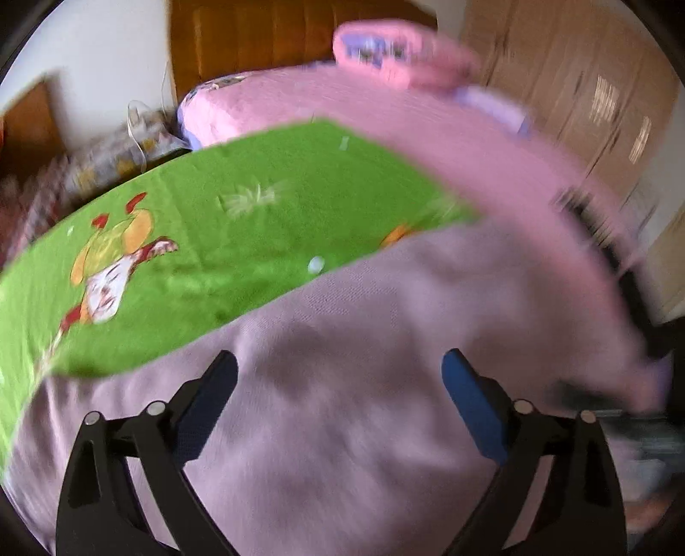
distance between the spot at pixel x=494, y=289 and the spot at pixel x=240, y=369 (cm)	16.6
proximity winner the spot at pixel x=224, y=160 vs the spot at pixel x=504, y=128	spot at pixel x=224, y=160
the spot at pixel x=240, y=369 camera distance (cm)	12.4
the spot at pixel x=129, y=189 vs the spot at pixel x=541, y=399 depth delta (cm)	7.2
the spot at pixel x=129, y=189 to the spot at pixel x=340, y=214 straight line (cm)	22.7
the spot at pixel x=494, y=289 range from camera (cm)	16.1
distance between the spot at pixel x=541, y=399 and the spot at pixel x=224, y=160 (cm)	34.5
